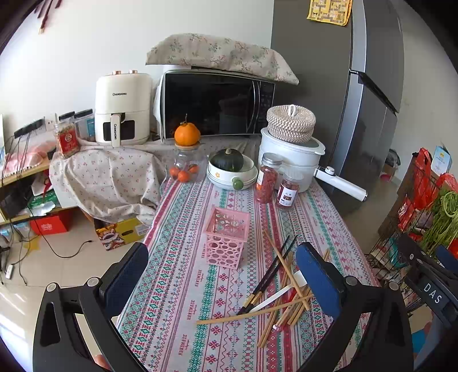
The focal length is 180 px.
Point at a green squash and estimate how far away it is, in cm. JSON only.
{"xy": [230, 169], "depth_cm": 55.5}
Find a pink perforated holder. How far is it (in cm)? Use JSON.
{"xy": [227, 237], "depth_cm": 29.3}
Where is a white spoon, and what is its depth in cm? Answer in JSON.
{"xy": [279, 295], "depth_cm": 29.4}
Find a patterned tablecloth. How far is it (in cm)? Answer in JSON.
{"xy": [183, 275], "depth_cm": 32.3}
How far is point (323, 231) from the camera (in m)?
0.456
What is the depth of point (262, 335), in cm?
22.4
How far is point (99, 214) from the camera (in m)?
0.586
